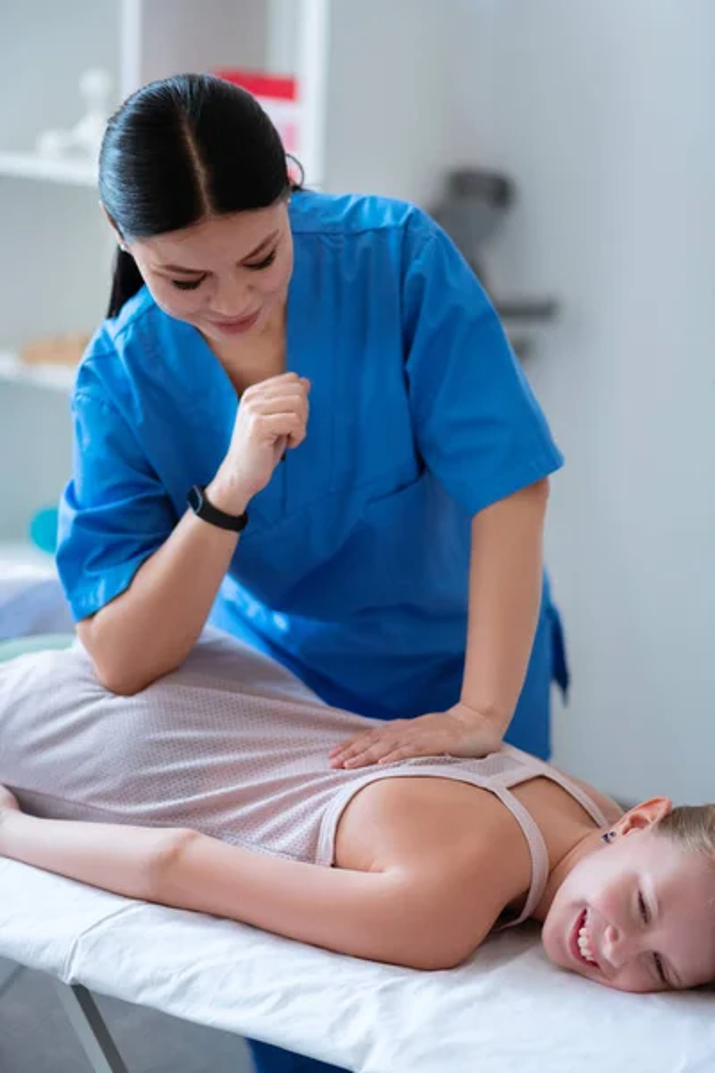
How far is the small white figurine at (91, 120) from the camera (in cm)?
267.0
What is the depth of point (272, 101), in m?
2.408
